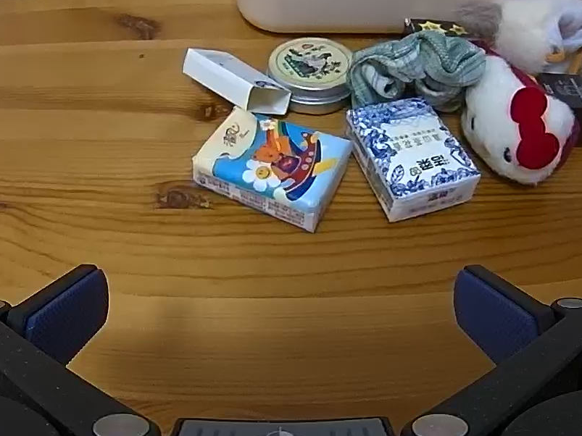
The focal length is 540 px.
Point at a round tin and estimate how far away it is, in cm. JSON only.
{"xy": [311, 73], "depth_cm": 30.1}
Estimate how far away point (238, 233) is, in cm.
24.8
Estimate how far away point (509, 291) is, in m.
0.114
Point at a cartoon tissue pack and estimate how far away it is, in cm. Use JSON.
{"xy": [272, 171], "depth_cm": 24.6}
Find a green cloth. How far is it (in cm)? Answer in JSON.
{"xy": [417, 77], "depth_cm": 26.7}
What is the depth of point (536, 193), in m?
0.269
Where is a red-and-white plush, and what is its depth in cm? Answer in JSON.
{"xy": [518, 120], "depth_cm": 24.5}
